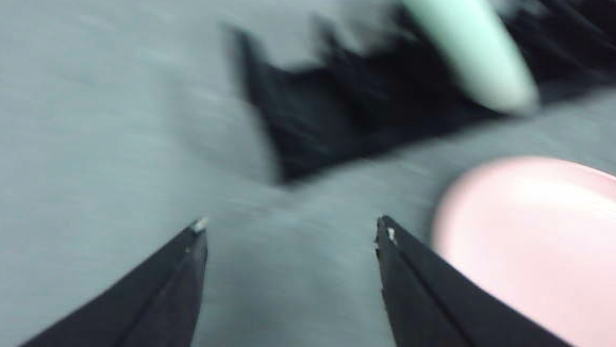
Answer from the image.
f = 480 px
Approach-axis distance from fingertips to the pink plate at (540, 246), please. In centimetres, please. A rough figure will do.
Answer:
20
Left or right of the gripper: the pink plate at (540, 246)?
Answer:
right
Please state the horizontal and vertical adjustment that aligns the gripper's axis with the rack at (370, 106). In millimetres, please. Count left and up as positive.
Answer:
(-64, -62)
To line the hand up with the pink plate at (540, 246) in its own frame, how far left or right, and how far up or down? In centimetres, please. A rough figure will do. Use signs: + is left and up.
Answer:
(-18, -14)
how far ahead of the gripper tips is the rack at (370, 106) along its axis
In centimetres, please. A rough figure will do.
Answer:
28
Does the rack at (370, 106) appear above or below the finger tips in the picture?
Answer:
above
